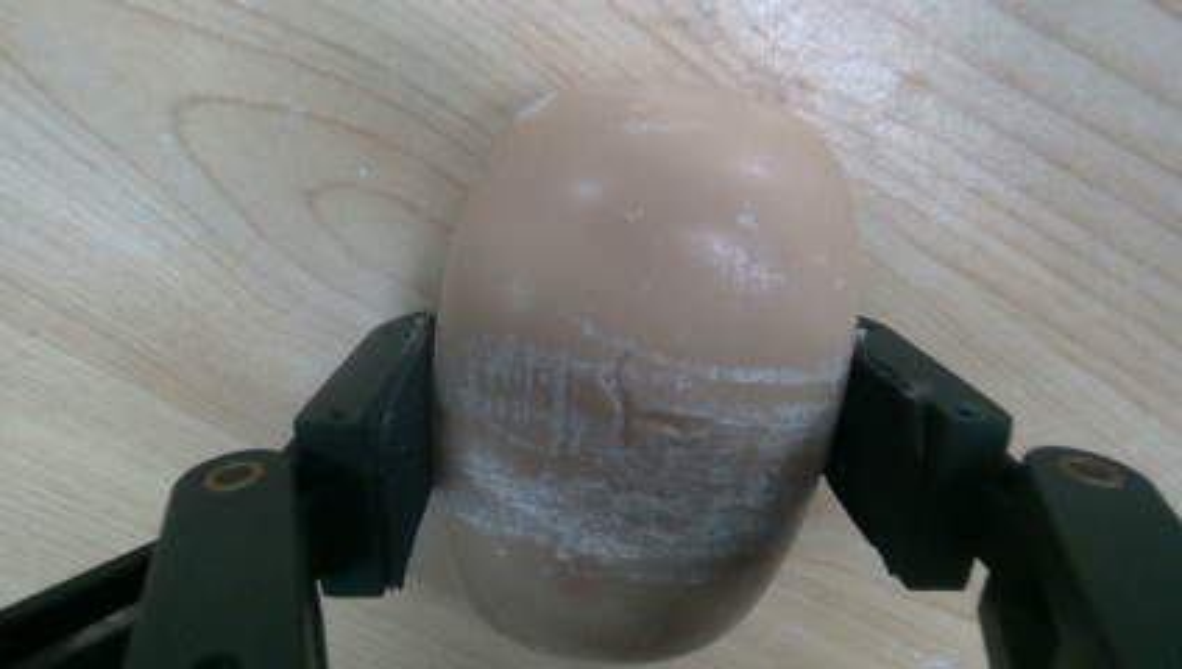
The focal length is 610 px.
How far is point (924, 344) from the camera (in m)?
0.102
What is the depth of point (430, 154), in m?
0.090
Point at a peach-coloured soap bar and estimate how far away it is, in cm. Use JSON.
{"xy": [650, 299], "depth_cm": 6.6}
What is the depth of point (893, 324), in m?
0.101
